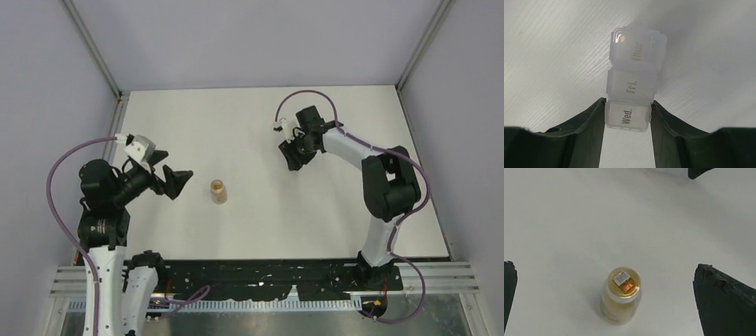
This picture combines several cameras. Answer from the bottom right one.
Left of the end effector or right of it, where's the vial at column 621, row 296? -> I'd say right.
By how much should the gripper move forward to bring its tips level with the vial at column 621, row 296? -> About 8.2 centimeters.
